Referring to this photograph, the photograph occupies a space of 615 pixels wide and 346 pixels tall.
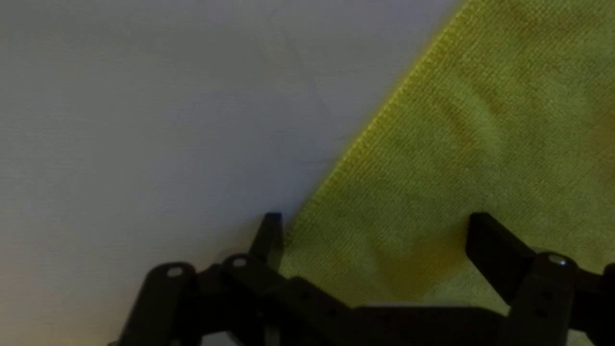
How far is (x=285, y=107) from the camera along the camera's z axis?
134 mm

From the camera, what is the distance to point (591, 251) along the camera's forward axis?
169mm

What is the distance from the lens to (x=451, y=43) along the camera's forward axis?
127 mm

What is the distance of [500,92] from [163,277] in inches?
5.29

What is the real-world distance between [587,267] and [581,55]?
0.350 ft

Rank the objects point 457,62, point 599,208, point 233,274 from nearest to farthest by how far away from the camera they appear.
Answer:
point 233,274
point 457,62
point 599,208

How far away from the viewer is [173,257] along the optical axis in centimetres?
16.0

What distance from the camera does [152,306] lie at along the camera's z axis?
0.09m

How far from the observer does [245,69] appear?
127mm

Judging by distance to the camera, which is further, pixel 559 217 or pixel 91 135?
pixel 559 217

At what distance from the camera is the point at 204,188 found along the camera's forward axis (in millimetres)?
146

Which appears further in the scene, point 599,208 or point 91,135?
point 599,208

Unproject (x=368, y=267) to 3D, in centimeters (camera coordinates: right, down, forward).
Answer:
(2.8, 4.3, 16.5)

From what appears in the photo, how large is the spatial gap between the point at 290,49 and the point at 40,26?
8.4cm

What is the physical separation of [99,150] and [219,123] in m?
0.05

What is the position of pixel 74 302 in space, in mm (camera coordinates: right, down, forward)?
(-112, 61, 168)

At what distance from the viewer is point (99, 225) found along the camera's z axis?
15.1 cm

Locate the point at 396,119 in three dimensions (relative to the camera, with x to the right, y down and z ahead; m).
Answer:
(0.034, -0.021, 0.137)

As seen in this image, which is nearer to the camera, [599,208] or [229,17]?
[229,17]

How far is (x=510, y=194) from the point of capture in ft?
0.50

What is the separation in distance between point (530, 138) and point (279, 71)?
10.3 cm

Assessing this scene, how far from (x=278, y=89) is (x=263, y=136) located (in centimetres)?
2.0

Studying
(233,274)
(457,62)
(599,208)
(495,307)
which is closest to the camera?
(233,274)
